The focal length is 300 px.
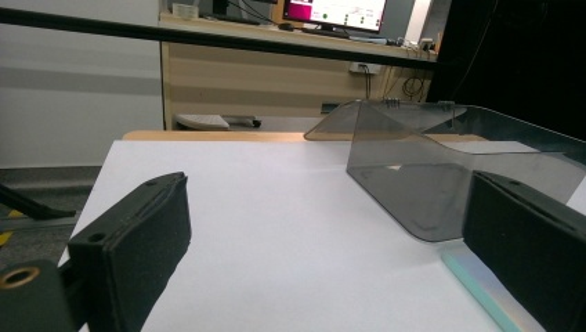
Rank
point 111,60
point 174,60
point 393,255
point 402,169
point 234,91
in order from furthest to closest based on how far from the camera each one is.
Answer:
point 234,91, point 174,60, point 111,60, point 402,169, point 393,255

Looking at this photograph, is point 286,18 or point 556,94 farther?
point 286,18

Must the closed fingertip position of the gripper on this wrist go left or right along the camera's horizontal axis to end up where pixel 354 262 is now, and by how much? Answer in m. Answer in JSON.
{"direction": "right", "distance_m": 0.042}

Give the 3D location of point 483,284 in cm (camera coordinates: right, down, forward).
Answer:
(16.0, 10.0, 25.2)

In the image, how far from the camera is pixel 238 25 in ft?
4.405

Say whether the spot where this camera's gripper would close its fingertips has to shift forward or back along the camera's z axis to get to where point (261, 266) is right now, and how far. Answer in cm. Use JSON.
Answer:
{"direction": "forward", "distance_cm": 12.3}

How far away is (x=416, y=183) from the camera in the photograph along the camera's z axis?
11.48 inches

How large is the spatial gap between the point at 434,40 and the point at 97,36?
169.5 cm

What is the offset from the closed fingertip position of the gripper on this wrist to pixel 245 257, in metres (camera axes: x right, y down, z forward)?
(-0.048, 0.067, 0.129)

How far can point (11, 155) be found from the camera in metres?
1.243

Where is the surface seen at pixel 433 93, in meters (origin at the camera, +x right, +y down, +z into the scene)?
(0.708, -0.368, 1.514)

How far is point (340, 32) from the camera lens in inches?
64.88

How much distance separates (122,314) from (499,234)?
3.71 inches

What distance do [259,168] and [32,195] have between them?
4.434ft

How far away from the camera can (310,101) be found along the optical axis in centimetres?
160.1

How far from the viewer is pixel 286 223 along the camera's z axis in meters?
0.291

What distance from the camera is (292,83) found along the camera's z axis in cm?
151.8

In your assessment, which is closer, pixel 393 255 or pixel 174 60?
pixel 393 255

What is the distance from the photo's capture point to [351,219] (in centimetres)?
31.3

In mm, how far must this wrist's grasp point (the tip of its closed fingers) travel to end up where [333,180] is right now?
276

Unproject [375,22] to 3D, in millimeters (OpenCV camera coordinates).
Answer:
(464, -814, 1698)

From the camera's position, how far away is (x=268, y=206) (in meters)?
0.313

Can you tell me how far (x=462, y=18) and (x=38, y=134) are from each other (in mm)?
1902

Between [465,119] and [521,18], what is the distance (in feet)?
4.152

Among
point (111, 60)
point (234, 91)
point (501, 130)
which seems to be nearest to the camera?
point (501, 130)

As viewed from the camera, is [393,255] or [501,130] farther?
[501,130]

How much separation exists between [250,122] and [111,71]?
105.9 centimetres
